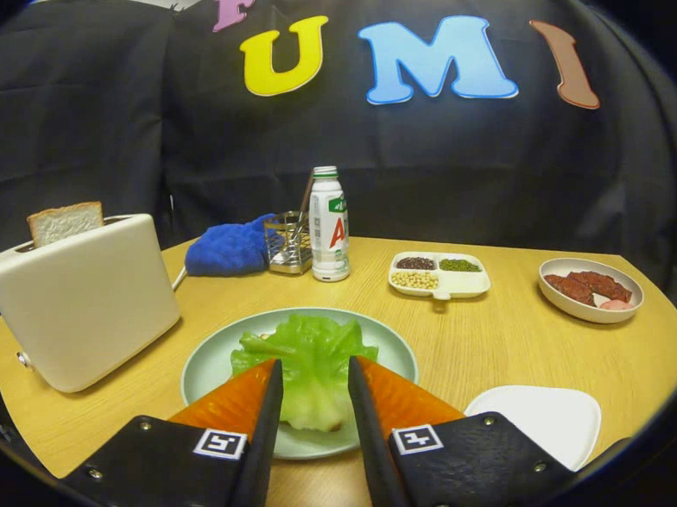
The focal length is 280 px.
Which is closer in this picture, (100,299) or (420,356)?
(100,299)

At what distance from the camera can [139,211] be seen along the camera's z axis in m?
0.940

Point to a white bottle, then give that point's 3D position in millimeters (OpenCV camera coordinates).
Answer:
(328, 226), at (-15, -50, 448)

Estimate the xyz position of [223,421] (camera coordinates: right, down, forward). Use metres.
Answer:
(-0.040, 0.070, 0.078)

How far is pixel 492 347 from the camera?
0.272 metres

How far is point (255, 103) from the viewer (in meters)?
0.730

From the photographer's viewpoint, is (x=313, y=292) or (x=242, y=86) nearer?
(x=313, y=292)

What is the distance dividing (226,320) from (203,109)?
89.8 centimetres

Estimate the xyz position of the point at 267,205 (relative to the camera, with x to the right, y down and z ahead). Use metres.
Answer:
(-0.218, -0.170, 0.840)

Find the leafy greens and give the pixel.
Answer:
(312, 359)

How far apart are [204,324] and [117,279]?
15.2 cm

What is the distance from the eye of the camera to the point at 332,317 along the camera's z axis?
1.044ft

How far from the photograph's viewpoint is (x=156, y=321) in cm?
28.6

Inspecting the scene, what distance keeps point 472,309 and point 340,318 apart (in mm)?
190

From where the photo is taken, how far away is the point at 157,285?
0.288 metres

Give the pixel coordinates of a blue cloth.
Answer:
(229, 247)

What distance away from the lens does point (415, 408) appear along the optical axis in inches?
3.55

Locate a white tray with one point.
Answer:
(545, 421)

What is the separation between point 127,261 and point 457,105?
2.251 feet

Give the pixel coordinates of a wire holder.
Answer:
[287,242]

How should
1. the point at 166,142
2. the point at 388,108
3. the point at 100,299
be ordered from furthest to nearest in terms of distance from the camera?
the point at 166,142 > the point at 388,108 > the point at 100,299

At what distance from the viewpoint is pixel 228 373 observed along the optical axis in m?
0.245

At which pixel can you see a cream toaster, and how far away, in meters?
(87, 303), 0.190 meters
